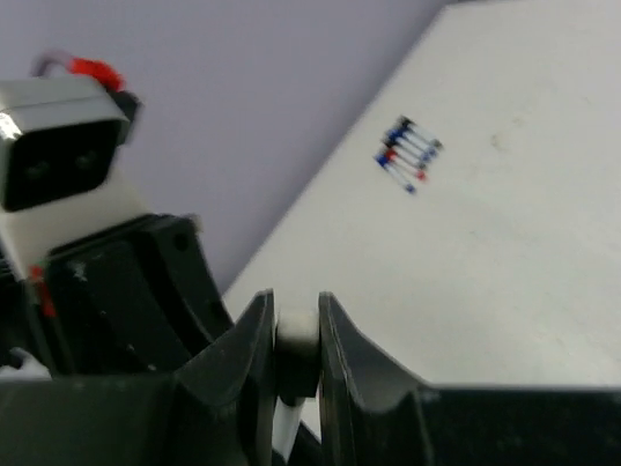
Measured from the camera, the spot at pixel (x=119, y=238) is 18.0 cm away.
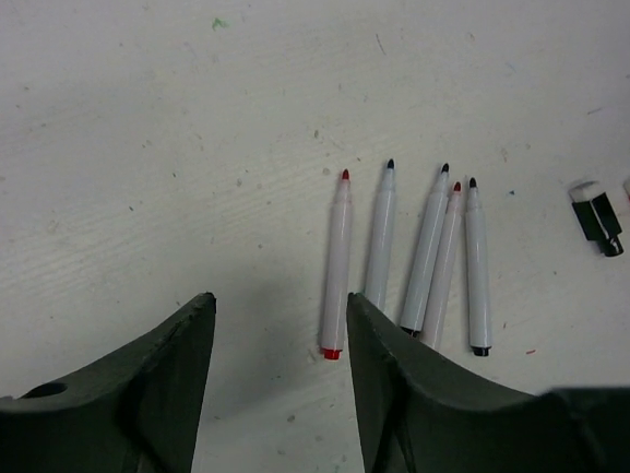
Measured from the camera, the spot at pixel (x=518, y=196) is 22.3 cm away.
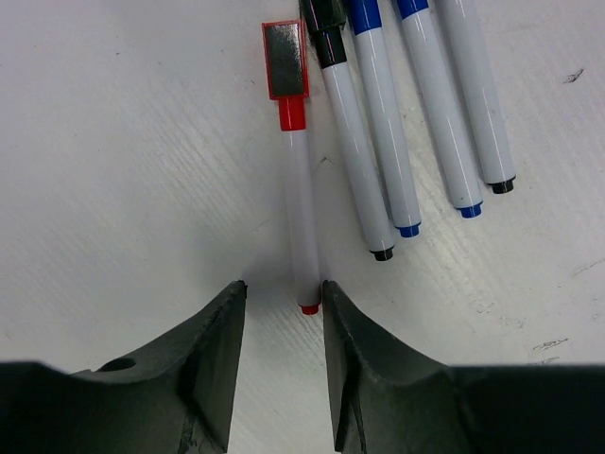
Measured from the camera, the spot at pixel (x=364, y=33) is 11.7 cm away.
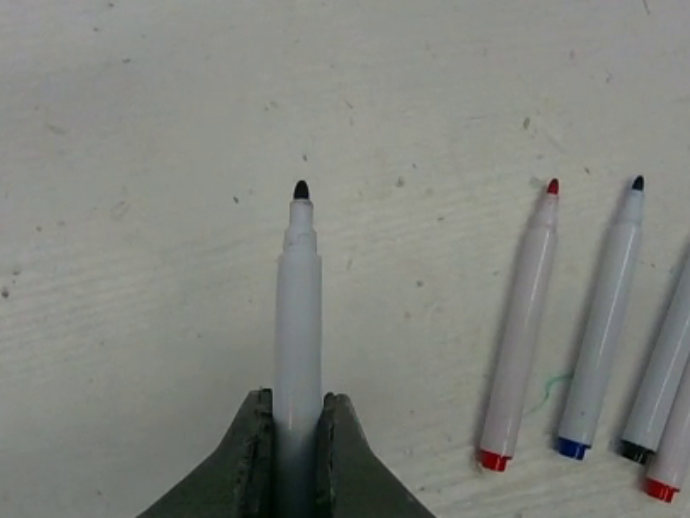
Measured from the camera, the spot at pixel (x=270, y=109) is 20.1 cm away.
